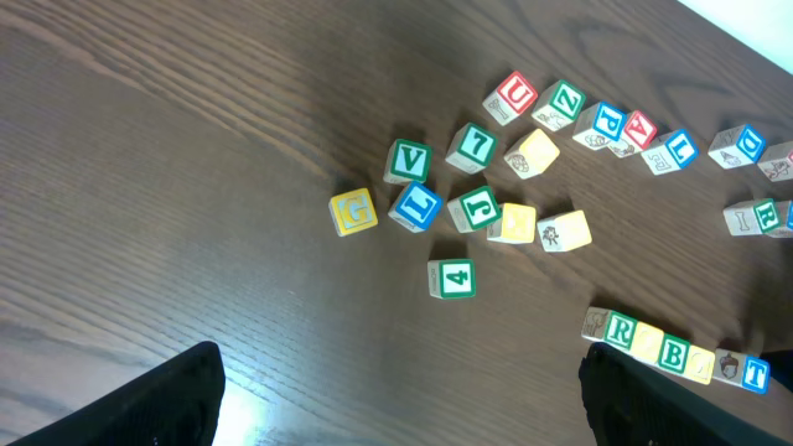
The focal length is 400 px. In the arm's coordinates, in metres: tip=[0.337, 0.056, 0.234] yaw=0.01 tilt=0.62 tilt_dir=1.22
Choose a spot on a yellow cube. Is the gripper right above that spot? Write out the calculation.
Yellow cube: pixel (353, 216)
Where the gripper would land: (325, 298)
Offset right in the picture ≈ 0.018 m
Offset up in the picture ≈ 0.064 m
Picture right, in the arm's axes = (cos(yaw), sin(yaw)) = (cos(0.01), sin(0.01)) = (1.000, 0.010)
Picture up, in the arm's axes = (-sin(yaw), cos(yaw)) = (-0.010, 1.000)
Move = offset right × picture right + offset up × picture up = 0.018 × (1.000, 0.010) + 0.064 × (-0.010, 1.000) = (0.017, 0.064) m
Target = tip + move = (0.337, 0.056) + (0.017, 0.064) = (0.354, 0.120) m
Length of the move = √(0.017² + 0.064²) = 0.066 m
Lined up (within 0.02 m)? 0.066 ≥ 0.02, so no
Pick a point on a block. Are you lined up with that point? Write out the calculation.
Block: pixel (533, 154)
Where the gripper would land: (325, 298)
Offset right in the picture ≈ 0.171 m
Offset up in the picture ≈ 0.124 m
Picture right, in the arm's axes = (cos(yaw), sin(yaw)) = (cos(0.01), sin(0.01)) = (1.000, 0.010)
Picture up, in the arm's axes = (-sin(yaw), cos(yaw)) = (-0.010, 1.000)
Move = offset right × picture right + offset up × picture up = 0.171 × (1.000, 0.010) + 0.124 × (-0.010, 1.000) = (0.170, 0.126) m
Target = tip + move = (0.337, 0.056) + (0.170, 0.126) = (0.507, 0.182) m
Length of the move = √(0.170² + 0.126²) = 0.212 m
Lined up (within 0.02 m)? 0.212 ≥ 0.02, so no
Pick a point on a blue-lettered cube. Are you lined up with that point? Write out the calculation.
Blue-lettered cube: pixel (414, 211)
Where the gripper would land: (325, 298)
Offset right in the picture ≈ 0.066 m
Offset up in the picture ≈ 0.069 m
Picture right, in the arm's axes = (cos(yaw), sin(yaw)) = (cos(0.01), sin(0.01)) = (1.000, 0.010)
Picture up, in the arm's axes = (-sin(yaw), cos(yaw)) = (-0.010, 1.000)
Move = offset right × picture right + offset up × picture up = 0.066 × (1.000, 0.010) + 0.069 × (-0.010, 1.000) = (0.065, 0.070) m
Target = tip + move = (0.337, 0.056) + (0.065, 0.070) = (0.402, 0.126) m
Length of the move = √(0.065² + 0.070²) = 0.096 m
Lined up (within 0.02 m)? 0.096 ≥ 0.02, so no
